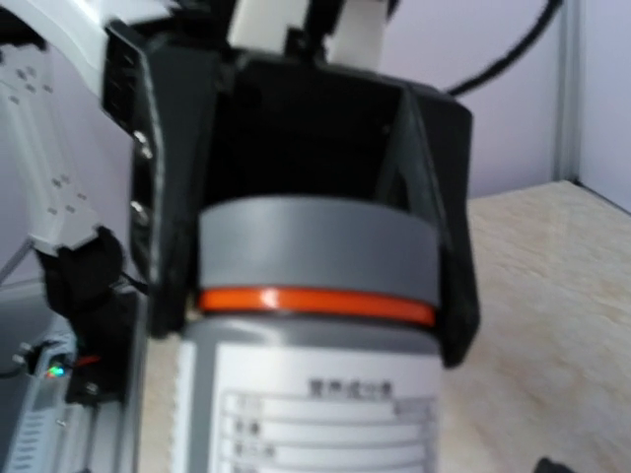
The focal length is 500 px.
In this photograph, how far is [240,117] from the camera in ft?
0.476

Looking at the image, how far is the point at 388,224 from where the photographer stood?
85 mm

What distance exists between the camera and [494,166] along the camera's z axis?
0.852m

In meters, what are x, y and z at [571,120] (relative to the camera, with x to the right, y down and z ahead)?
(0.462, -0.206, 0.819)

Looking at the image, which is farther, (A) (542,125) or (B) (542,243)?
(A) (542,125)

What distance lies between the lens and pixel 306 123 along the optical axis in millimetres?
147

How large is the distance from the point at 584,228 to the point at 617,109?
0.710ft

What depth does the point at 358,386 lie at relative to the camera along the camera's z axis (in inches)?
2.96

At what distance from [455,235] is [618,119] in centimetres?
78.8

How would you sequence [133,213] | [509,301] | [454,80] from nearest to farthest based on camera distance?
[133,213] < [509,301] < [454,80]

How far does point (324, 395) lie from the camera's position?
0.074m

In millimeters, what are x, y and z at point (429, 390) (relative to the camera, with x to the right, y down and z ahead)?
(21, 27, 84)

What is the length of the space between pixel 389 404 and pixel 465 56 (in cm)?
77.7

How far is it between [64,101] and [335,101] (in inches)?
24.35

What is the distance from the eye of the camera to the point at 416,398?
0.081 metres

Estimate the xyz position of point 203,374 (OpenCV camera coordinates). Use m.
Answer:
(-0.017, 0.022, 0.079)

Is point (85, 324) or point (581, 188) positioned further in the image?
point (581, 188)

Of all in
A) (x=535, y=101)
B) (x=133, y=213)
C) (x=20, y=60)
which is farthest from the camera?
(x=535, y=101)

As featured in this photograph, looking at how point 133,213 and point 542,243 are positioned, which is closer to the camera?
point 133,213

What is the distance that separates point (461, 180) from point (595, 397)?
1.292ft

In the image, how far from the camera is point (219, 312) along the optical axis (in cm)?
8.4

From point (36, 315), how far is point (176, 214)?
664 mm

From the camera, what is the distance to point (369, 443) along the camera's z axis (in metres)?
0.074
